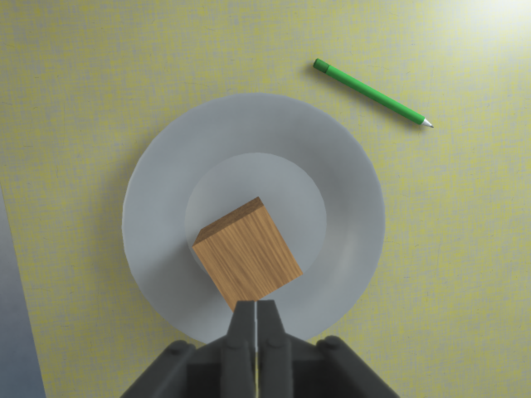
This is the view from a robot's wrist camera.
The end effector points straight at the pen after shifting 102 mm to the right and 122 mm up.
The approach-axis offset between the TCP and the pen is 178 mm.
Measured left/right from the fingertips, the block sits 6 mm to the left.
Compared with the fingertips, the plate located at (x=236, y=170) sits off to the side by 15 mm to the left.
